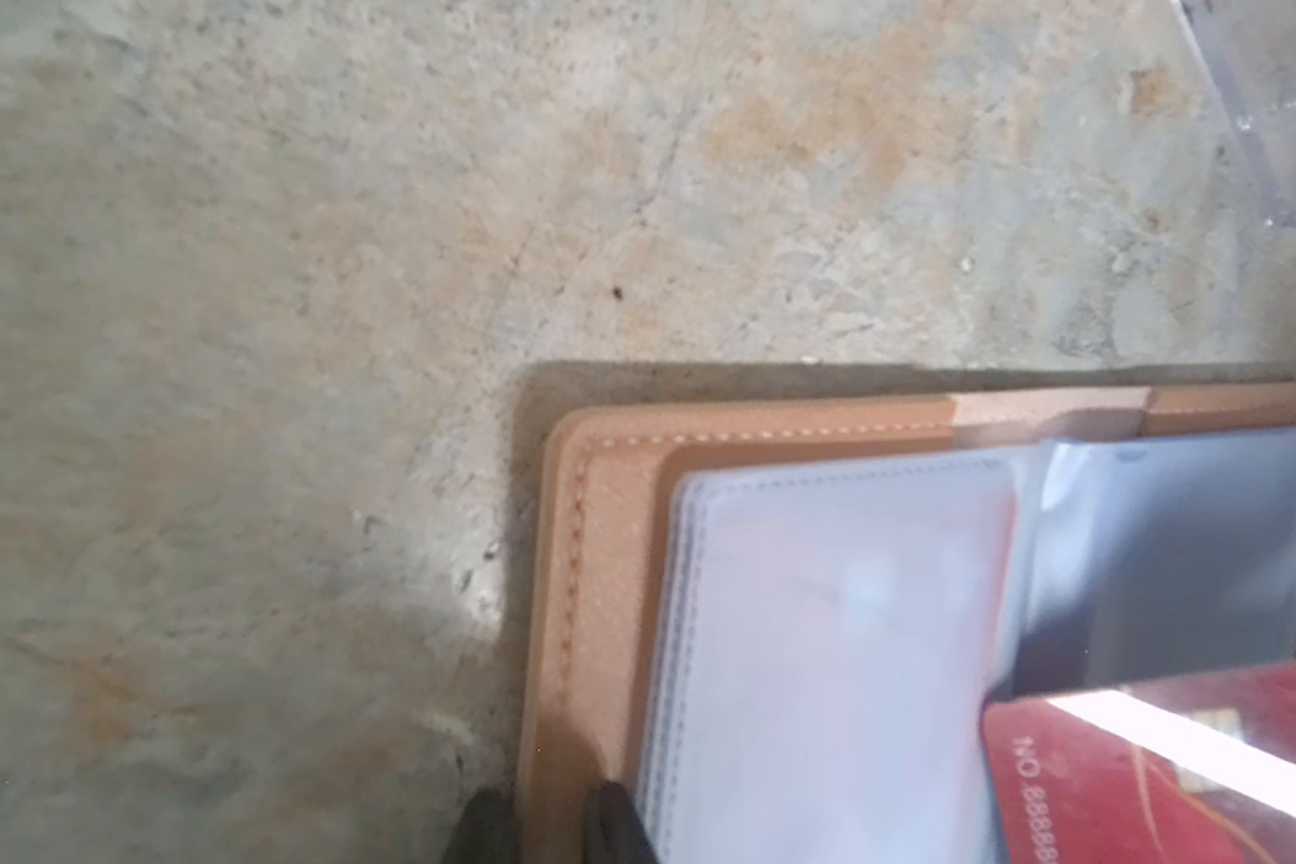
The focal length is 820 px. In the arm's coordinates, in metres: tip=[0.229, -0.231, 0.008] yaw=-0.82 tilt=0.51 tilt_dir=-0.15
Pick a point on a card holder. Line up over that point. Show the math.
Card holder: at (812, 422)
Going straight down, the gripper lands at: (531, 822)
Gap right in the image ≈ 0.037 m
Gap up in the image ≈ 0.042 m
Image right, in the arm's axes = (cos(yaw), sin(yaw)) = (cos(-0.82), sin(-0.82)) = (0.682, -0.731)
Image up, in the arm's axes = (-sin(yaw), cos(yaw)) = (0.731, 0.682)
Move = gap right · image right + gap up · image up = 0.037 · (0.682, -0.731) + 0.042 · (0.731, 0.682) = (0.056, 0.002) m
Target = tip + move = (0.229, -0.231) + (0.056, 0.002) = (0.285, -0.229) m
Length of the move = √(0.056² + 0.002²) = 0.056 m
Lined up to begin with (within 0.02 m)? 0.056 ≥ 0.02, so no
